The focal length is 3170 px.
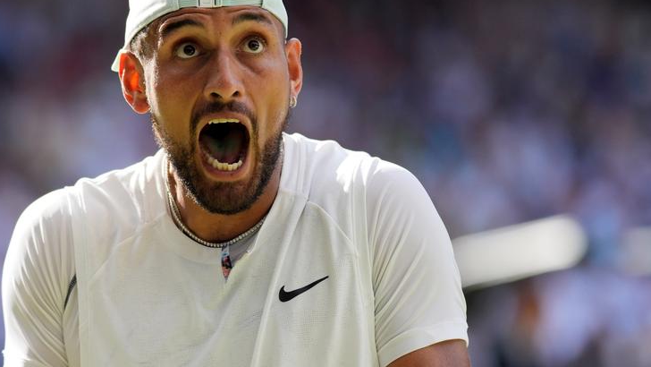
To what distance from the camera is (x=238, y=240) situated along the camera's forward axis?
5.93 m

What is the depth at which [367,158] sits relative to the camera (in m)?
6.06

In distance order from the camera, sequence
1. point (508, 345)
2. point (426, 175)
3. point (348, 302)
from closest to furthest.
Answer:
point (348, 302) < point (508, 345) < point (426, 175)

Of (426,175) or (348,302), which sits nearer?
(348,302)

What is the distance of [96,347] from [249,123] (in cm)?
53

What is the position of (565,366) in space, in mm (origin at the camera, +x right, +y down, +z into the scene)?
(1754, 1336, 23196)

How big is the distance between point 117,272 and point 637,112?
24470 millimetres

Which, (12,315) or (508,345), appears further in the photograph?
(508,345)

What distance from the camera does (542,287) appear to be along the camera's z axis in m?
24.1

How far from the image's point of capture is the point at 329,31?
32290 mm

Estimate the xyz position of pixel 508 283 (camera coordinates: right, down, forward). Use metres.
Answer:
(1.26, 0.69, 21.96)

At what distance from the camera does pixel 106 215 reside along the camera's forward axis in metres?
6.10

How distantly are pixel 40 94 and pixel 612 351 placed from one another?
279 inches

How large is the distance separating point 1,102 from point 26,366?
22.8 metres

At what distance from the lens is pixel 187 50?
19.0 ft

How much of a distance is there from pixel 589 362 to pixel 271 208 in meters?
17.6

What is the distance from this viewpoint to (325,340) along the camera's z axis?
5.68m

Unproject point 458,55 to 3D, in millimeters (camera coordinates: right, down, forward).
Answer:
(1335, -1281, 31946)

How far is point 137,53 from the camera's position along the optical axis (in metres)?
5.99

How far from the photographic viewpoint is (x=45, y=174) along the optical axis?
27323 mm

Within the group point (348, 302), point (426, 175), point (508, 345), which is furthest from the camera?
point (426, 175)

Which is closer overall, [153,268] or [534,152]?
[153,268]

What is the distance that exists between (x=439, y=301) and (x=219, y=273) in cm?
48
